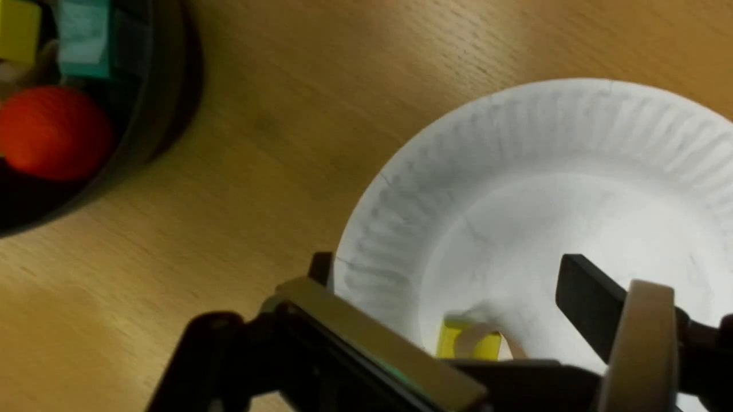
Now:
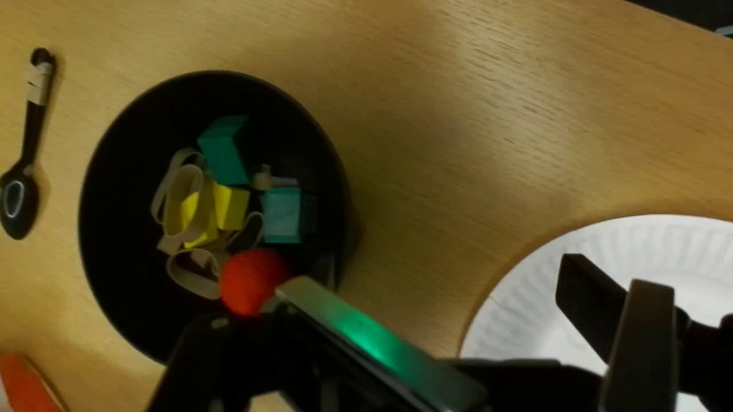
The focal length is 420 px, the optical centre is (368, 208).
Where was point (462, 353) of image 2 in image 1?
[339, 246]
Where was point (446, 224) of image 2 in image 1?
[331, 79]
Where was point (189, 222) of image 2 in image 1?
out of view
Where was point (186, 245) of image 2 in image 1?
out of view
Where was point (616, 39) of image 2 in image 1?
out of view
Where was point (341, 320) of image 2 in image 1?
on the gripper
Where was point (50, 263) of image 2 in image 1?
out of view
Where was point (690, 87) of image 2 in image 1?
out of view
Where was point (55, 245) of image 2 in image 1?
out of view
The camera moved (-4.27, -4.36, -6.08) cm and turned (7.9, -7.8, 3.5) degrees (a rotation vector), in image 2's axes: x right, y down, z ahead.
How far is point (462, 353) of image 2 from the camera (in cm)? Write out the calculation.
Same point in image 1: (339, 246)
Lens distortion: small
Without the rotation = (339, 246) rotated by (-7.9, 7.8, -3.5) degrees = (401, 306)
Shift in x = 401 - 462 = -61 px
Pixels from centre = 401 - 368 = 33 px
Depth = (focal length * move right - pixels from centre * move ahead) / shift = (420 * (-4.27) - 33 * (-6.08)) / (-61) = (-1793.4 - (-200.64)) / (-61) = -1592.76 / (-61) = 26.1 cm
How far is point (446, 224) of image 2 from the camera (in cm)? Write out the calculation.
Same point in image 1: (331, 79)
Lens distortion: small
Without the rotation = (331, 79) rotated by (-7.9, 7.8, -3.5) degrees = (383, 141)
Shift in y = 141 - 224 = -83 px
Pixels from centre = 141 - 208 = -67 px
Depth = (focal length * move down - pixels from centre * move ahead) / shift = (420 * (-4.36) - (-67) * (-6.08)) / (-83) = (-1831.2 - 407.36) / (-83) = -2238.56 / (-83) = 27.0 cm
